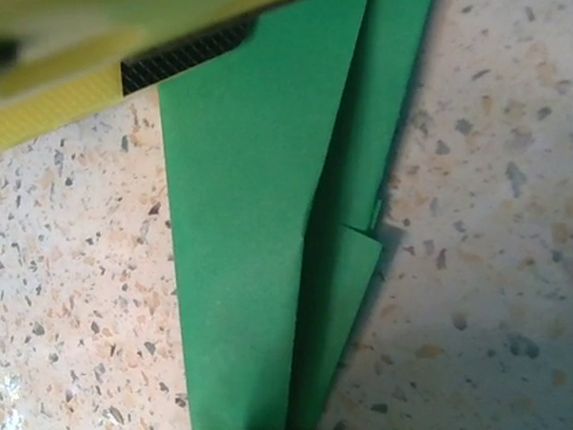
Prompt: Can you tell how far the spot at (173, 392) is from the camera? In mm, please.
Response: 105 mm

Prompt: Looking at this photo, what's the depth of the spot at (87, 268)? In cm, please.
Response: 11.6 cm

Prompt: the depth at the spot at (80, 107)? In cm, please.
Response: 8.2 cm

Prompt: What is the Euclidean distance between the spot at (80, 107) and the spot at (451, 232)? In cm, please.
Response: 5.8 cm

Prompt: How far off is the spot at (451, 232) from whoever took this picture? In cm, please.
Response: 7.8 cm

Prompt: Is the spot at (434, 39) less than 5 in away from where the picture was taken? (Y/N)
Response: Y

